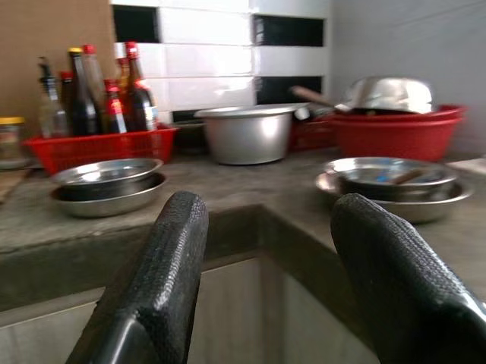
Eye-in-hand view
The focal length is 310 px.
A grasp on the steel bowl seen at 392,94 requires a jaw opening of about 7 cm.
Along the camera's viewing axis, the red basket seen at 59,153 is 64 cm out.
